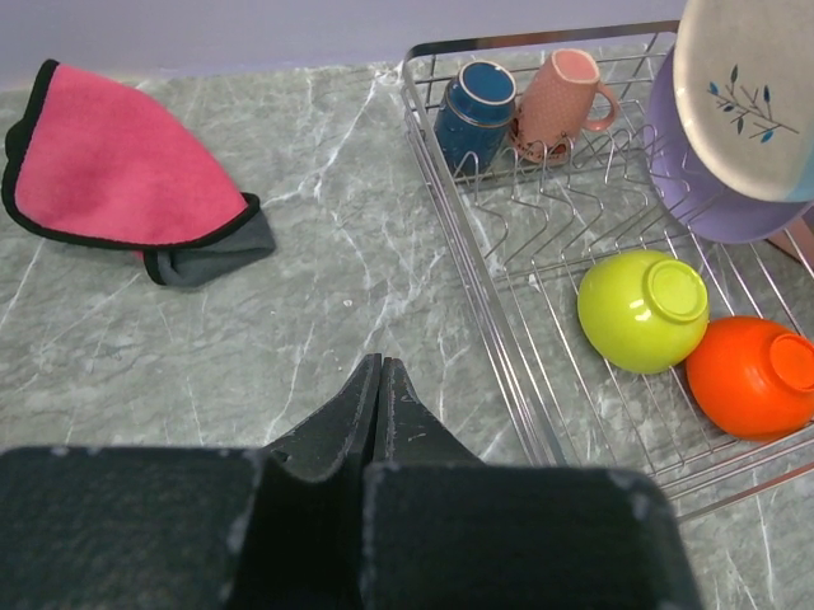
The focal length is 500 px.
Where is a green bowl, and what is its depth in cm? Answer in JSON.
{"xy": [642, 309], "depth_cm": 39.3}
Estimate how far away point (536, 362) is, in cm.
44.6
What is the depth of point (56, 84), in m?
0.40
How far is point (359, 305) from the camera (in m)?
0.44
